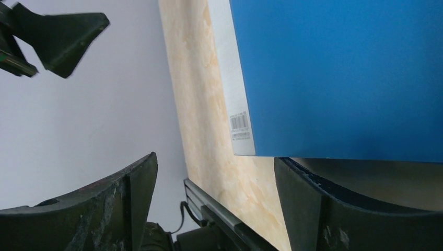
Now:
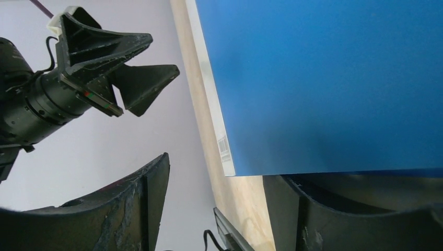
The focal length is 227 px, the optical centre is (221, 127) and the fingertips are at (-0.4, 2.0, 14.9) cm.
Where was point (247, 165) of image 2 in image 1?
[271, 145]
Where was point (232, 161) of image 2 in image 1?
[252, 140]
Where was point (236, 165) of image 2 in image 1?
[258, 144]
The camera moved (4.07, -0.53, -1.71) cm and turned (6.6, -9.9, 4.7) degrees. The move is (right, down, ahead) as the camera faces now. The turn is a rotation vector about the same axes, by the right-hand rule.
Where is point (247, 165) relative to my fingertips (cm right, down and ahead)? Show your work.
Same point in image 1: (271, 145)
Lens distortion: small
Without the rotation = (271, 145) rotated by (-6.6, 9.9, -4.7) degrees = (318, 167)
Shift in x = 318 - 247 = 71 px
Pixels from centre = 318 - 221 = 97 px
Depth = (focal length · move right - pixels from centre · move ahead) / shift = (227 · 4.07 - 97 · (-1.71)) / 71 = (923.89 - (-165.87)) / 71 = 1089.76 / 71 = 15.3 cm
Right of the camera = (x - centre x) · depth / focal length = (247 - 221) · 15.3 / 227 = 1.8 cm
Down from the camera = (y - centre y) · depth / focal length = (165 - 127) · 15.3 / 227 = 2.6 cm
Offset = (right, down, depth) - fingertips = (1.8, 2.6, 15.3) - (-0.4, 2.0, 14.9) = (2.2, 0.6, 0.4) cm
Between the fingers? maybe
